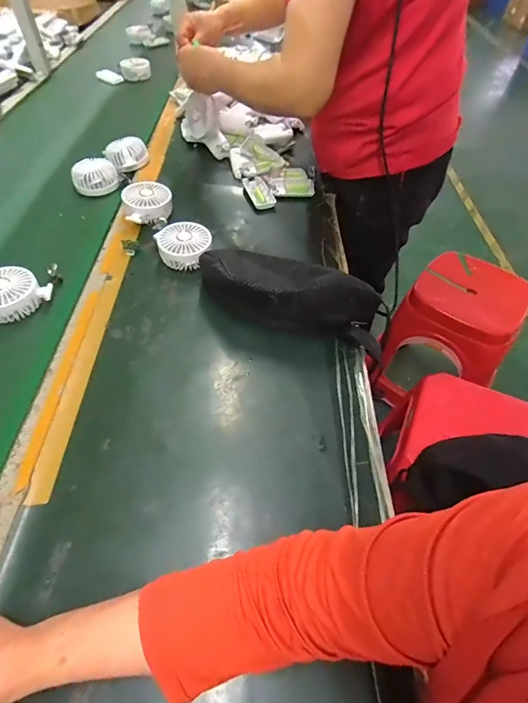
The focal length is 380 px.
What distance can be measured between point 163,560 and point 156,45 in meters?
1.606

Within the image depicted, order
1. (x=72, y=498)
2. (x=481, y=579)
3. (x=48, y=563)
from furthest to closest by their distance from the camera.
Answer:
(x=72, y=498) > (x=48, y=563) > (x=481, y=579)

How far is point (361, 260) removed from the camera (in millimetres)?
877

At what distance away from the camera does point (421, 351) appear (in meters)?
1.377

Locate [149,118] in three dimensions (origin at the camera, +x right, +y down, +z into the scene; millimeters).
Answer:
(-302, -612, 1002)

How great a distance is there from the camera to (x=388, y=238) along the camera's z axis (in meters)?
0.790

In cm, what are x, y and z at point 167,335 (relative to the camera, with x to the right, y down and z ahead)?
(-14.1, -2.3, 55.5)

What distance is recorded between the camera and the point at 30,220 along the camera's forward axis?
716 millimetres

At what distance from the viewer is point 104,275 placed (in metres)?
0.623

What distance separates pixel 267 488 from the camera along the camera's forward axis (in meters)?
0.443

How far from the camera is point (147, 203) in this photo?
26.98 inches

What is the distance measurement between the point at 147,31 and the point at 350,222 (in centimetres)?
117.7

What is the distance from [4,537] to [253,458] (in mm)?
268

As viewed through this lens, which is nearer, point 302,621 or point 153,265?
point 302,621

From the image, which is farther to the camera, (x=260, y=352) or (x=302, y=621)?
(x=260, y=352)

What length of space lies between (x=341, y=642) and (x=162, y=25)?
182.3cm

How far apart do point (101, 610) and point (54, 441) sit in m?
0.202

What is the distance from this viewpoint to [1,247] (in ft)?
2.183

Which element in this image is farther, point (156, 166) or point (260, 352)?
point (156, 166)

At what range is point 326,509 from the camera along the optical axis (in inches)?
16.69

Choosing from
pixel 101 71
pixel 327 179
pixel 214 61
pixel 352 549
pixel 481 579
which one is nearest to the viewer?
pixel 481 579

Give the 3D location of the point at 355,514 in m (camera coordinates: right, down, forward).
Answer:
(0.100, 0.179, 0.419)

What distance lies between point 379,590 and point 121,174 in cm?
83.3
